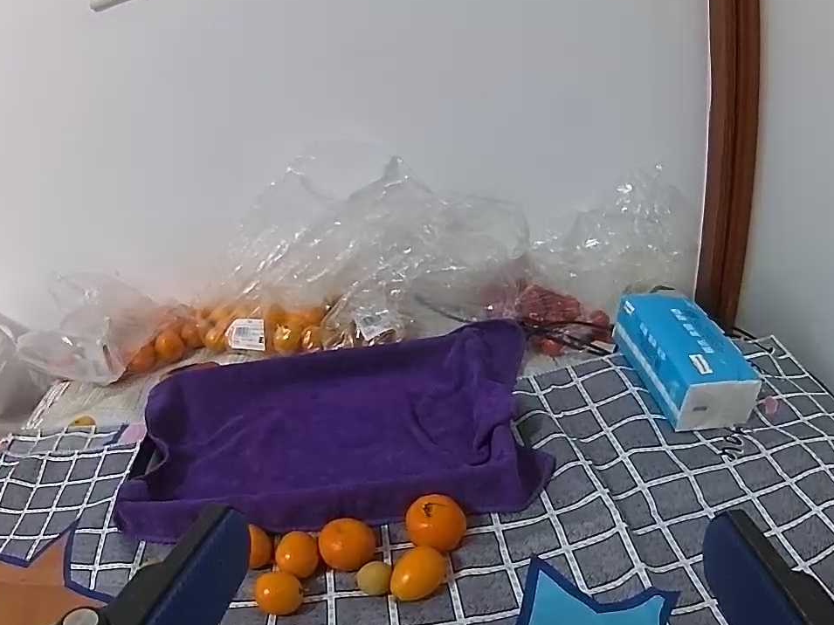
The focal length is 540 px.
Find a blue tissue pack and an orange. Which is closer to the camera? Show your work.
Blue tissue pack: at (696, 375), depth ≈ 43.6 cm
Orange: at (434, 518), depth ≈ 35.9 cm
Compare the depths: 35.9 < 43.6
Answer: orange
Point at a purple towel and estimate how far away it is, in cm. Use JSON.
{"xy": [303, 439], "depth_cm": 47.8}
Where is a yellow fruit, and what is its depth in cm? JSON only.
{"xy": [420, 569], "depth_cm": 33.2}
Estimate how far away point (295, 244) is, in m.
0.612
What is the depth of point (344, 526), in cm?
35.8
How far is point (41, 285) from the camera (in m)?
0.622
